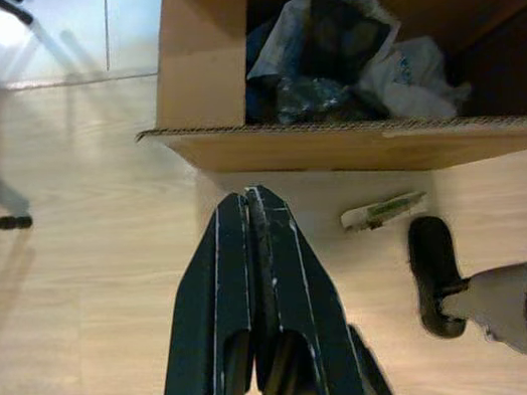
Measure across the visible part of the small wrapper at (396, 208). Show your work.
True span ~ 14.0 cm
Endpoints: (343, 225), (426, 200)
Span in the image = sqrt((426 - 343)**2 + (225 - 200)**2) = 87 px
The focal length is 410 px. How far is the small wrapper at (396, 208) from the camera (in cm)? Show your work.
Distance from the camera = focal length * true span / span in the image = 410 * 14.0 / 87 = 66.0 cm
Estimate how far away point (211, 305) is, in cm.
6.8
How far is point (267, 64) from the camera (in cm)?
45.7
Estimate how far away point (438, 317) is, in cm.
61.2
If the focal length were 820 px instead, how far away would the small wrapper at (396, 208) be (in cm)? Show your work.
Distance from the camera = focal length * true span / span in the image = 820 * 14.0 / 87 = 132.0 cm
